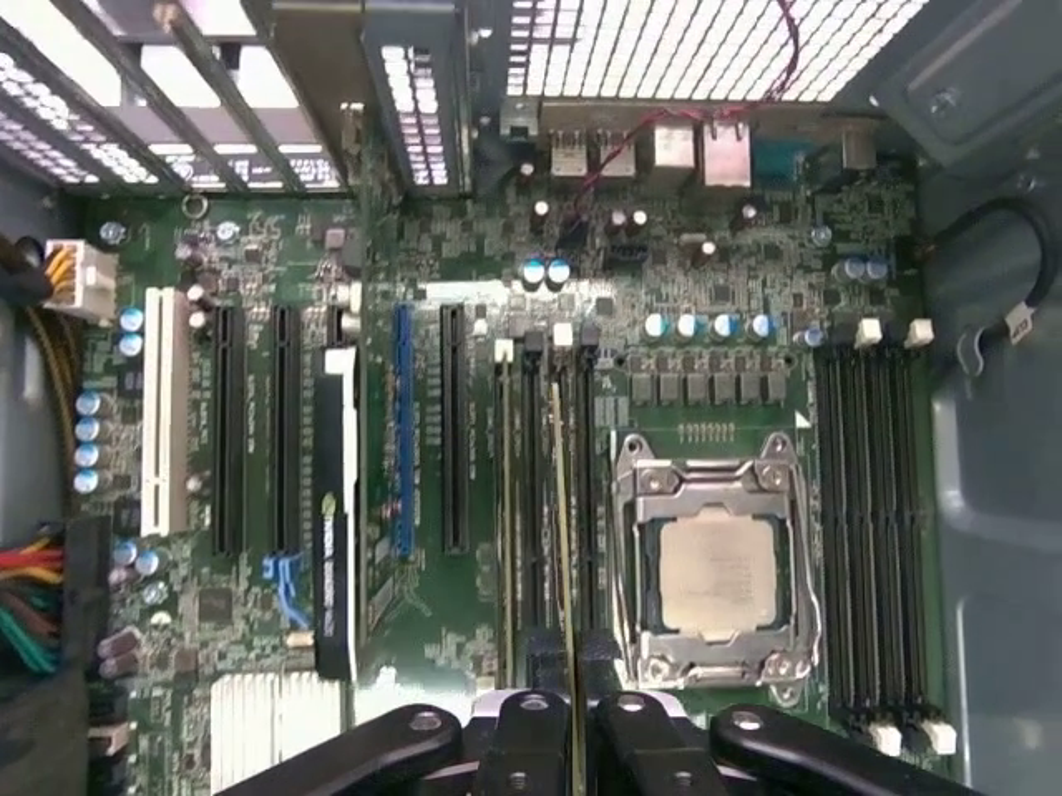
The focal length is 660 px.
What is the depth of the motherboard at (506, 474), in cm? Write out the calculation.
Physical size ≈ 31.6 cm
Edges: (78, 500), (927, 449)
Size in the image = √((927 - 78)² + (500 - 449)²) = 851 px
Depth = focal length × physical size / size in the image = 660 × 31.6 / 851 = 24.5 cm
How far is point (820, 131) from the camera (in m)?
0.24
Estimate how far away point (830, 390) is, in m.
0.25
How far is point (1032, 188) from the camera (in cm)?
20.7
